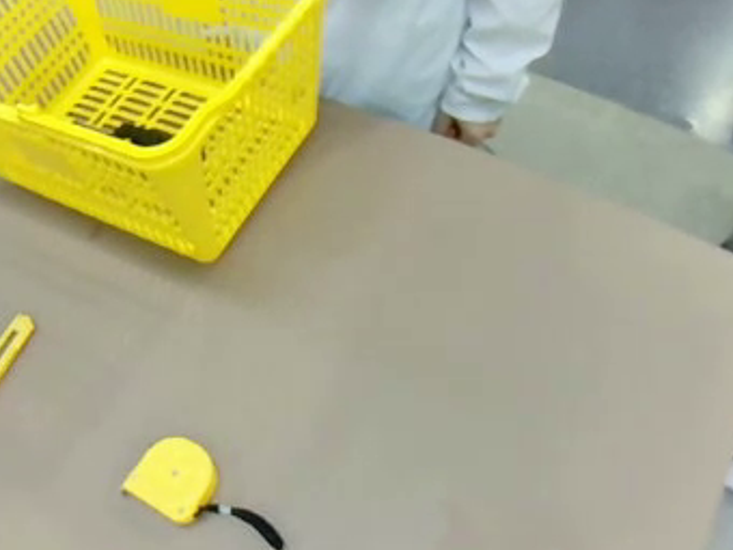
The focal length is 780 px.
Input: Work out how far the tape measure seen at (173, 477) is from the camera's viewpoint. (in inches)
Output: It's 21.6 in away.
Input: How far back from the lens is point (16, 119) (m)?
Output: It's roughly 0.541 m from the lens.
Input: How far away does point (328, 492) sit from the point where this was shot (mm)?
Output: 561 mm from the camera.
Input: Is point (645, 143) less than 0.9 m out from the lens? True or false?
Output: False.
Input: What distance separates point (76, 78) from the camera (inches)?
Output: Maybe 31.5 in.
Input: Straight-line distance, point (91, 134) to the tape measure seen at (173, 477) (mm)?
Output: I get 254 mm.
